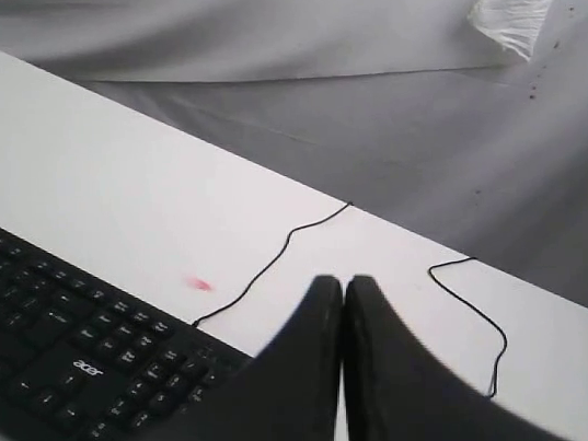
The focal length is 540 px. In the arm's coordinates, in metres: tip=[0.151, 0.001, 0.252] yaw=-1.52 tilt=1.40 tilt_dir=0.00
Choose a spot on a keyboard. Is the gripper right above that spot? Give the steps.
Keyboard: pixel (90, 366)
Spot straight below the gripper: below the picture
Gap right in the picture ≈ -0.106 m
Gap up in the picture ≈ 0.188 m
Picture right, in the arm's axes = (cos(yaw), sin(yaw)) = (cos(-1.52), sin(-1.52)) = (0.051, -0.999)
Picture up, in the arm's axes = (-sin(yaw), cos(yaw)) = (0.999, 0.051)
Move = gap right × picture right + gap up × picture up = -0.106 × (0.051, -0.999) + 0.188 × (0.999, 0.051) = (0.182, 0.115) m
New position = tip + move = (0.151, 0.001) + (0.182, 0.115) = (0.333, 0.116) m
Length of the move = √(0.182² + 0.115²) = 0.215 m
Lined up (within 0.02 m)? 0.215 ≥ 0.02, so no
